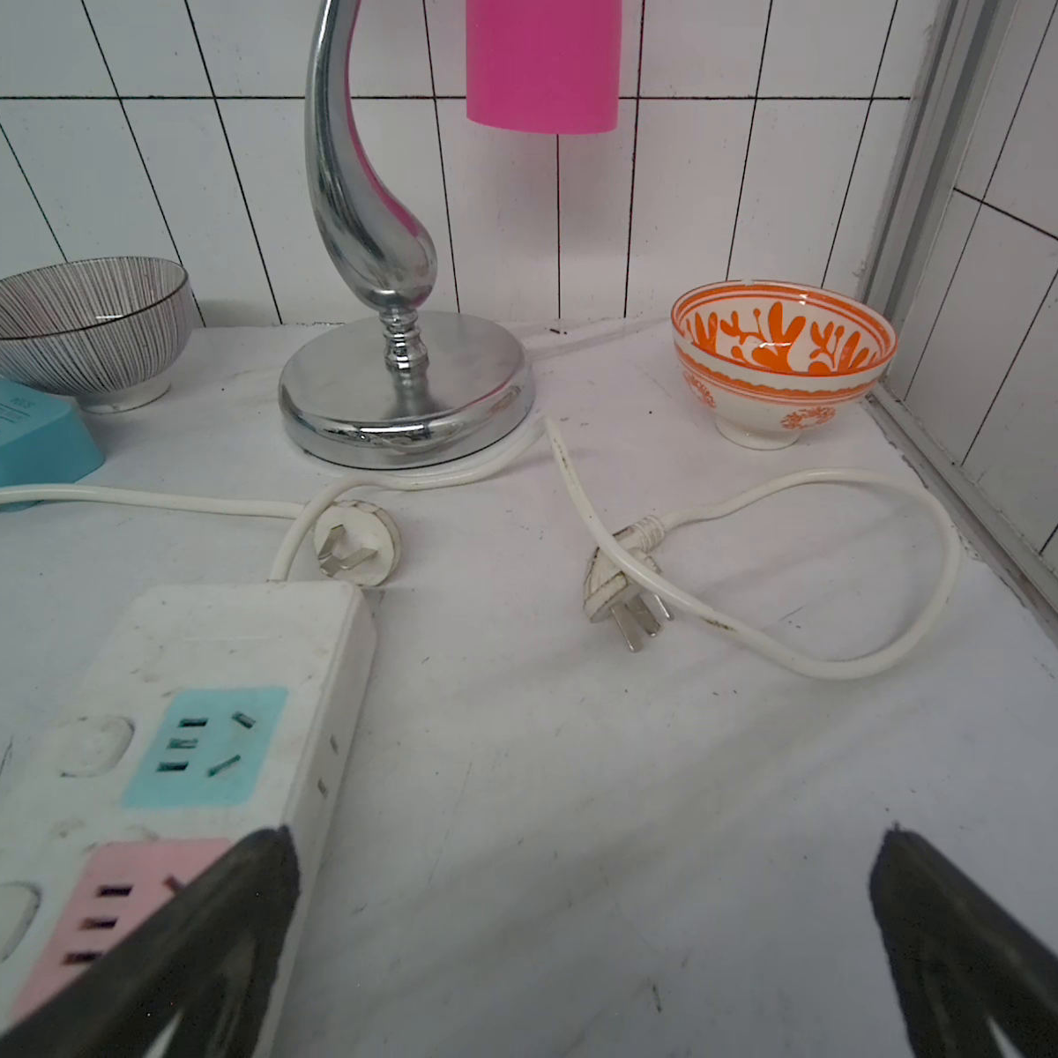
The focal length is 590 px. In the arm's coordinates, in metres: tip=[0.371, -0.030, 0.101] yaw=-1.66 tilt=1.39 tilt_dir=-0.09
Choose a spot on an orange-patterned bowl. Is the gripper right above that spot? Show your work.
Orange-patterned bowl: at (787, 350)
Going straight down, the gripper lands at: (587, 1042)
Offset right in the picture ≈ 0.114 m
Offset up in the picture ≈ 0.288 m
Picture right, in the arm's axes = (cos(yaw), sin(yaw)) = (cos(-1.66), sin(-1.66)) = (-0.089, -0.996)
Picture up, in the arm's axes = (-sin(yaw), cos(yaw)) = (0.996, -0.089)
Move = offset right × picture right + offset up × picture up = 0.114 × (-0.089, -0.996) + 0.288 × (0.996, -0.089) = (0.277, -0.139) m
Goal = tip + move = (0.371, -0.030) + (0.277, -0.139) = (0.648, -0.169) m
Distance to move = √(0.277² + (-0.139)²) = 0.310 m
Lined up (within 0.02 m)? 0.310 ≥ 0.02, so no
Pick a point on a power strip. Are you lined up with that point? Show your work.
Power strip: at (193, 747)
Going straight down, the gripper lands at: (587, 1042)
Offset right in the picture ≈ -0.114 m
Offset up in the picture ≈ 0.055 m
Picture right, in the arm's axes = (cos(yaw), sin(yaw)) = (cos(-1.66), sin(-1.66)) = (-0.089, -0.996)
Picture up, in the arm's axes = (-sin(yaw), cos(yaw)) = (0.996, -0.089)
Move = offset right × picture right + offset up × picture up = -0.114 × (-0.089, -0.996) + 0.055 × (0.996, -0.089) = (0.065, 0.109) m
Goal = tip + move = (0.371, -0.030) + (0.065, 0.109) = (0.436, 0.079) m
Distance to move = √(0.065² + 0.109²) = 0.127 m
Lined up (within 0.02 m)? 0.127 ≥ 0.02, so no
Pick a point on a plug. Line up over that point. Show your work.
Plug: at (358, 541)
Going straight down, the gripper lands at: (587, 1042)
Offset right in the picture ≈ -0.096 m
Offset up in the picture ≈ 0.147 m
Picture right, in the arm's axes = (cos(yaw), sin(yaw)) = (cos(-1.66), sin(-1.66)) = (-0.089, -0.996)
Picture up, in the arm's axes = (-sin(yaw), cos(yaw)) = (0.996, -0.089)
Move = offset right × picture right + offset up × picture up = -0.096 × (-0.089, -0.996) + 0.147 × (0.996, -0.089) = (0.155, 0.083) m
Goal = tip + move = (0.371, -0.030) + (0.155, 0.083) = (0.526, 0.053) m
Distance to move = √(0.155² + 0.083²) = 0.176 m
Lined up to begin with (within 0.02 m)? 0.176 ≥ 0.02, so no
